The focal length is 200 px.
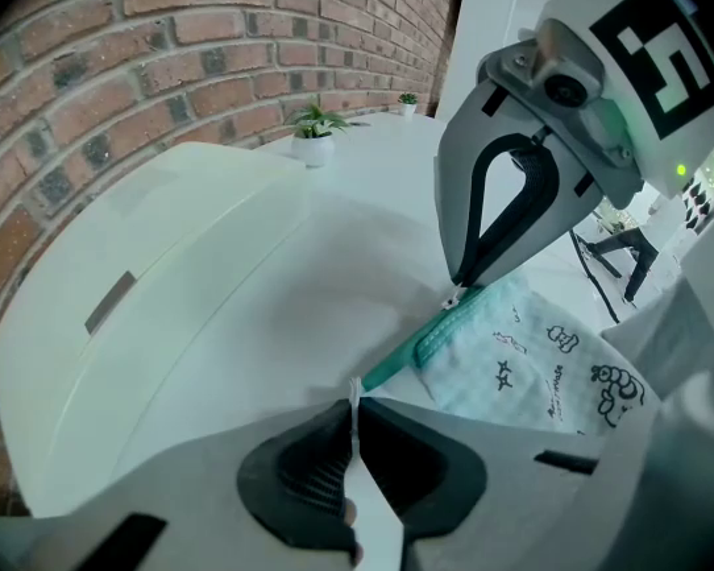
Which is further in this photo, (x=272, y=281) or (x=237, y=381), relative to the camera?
(x=272, y=281)

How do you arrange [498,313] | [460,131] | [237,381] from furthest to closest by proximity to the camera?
[498,313], [237,381], [460,131]

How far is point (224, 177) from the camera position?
12.8 centimetres

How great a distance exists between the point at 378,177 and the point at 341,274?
0.594 feet

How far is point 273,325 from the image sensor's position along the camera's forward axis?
127mm

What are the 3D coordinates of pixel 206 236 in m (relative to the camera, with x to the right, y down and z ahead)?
(-0.088, -0.030, 0.100)

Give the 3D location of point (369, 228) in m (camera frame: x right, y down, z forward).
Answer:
(0.012, -0.055, 0.192)

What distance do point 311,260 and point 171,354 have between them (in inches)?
4.88

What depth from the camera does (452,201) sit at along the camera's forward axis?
0.331 feet

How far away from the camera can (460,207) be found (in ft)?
0.331

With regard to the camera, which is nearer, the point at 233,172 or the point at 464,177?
the point at 464,177

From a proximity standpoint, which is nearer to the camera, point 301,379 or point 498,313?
point 301,379

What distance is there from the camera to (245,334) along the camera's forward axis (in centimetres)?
12.1

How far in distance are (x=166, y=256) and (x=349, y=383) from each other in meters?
0.127

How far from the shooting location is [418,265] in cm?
17.0

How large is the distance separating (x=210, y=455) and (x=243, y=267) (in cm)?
14.0

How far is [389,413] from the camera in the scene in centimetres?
7.7

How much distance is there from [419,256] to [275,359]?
143 mm

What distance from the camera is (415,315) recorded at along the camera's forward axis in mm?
141

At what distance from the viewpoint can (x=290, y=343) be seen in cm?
12.1

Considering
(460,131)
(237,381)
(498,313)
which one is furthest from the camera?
(498,313)

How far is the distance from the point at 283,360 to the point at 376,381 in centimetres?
5.8

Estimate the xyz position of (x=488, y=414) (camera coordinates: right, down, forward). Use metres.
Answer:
(0.089, 0.085, 0.105)
